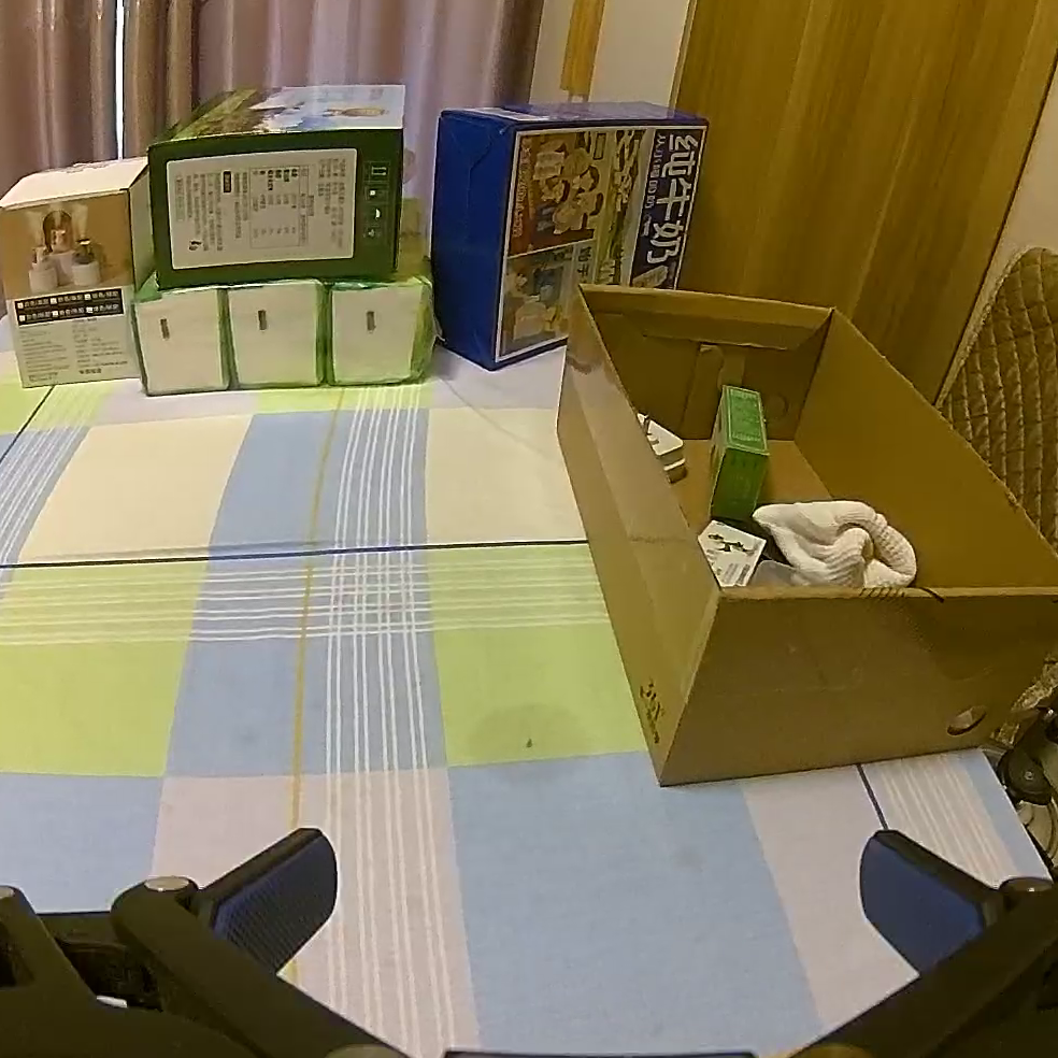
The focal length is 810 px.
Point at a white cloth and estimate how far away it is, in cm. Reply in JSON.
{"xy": [833, 543], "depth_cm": 49.9}
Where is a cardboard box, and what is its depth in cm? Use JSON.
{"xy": [761, 680], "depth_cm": 35.4}
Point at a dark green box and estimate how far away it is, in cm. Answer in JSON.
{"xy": [266, 184], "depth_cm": 49.4}
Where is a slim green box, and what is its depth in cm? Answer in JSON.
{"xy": [738, 442], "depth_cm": 52.8}
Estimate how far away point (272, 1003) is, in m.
0.068
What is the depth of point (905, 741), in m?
0.420
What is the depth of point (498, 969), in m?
0.319
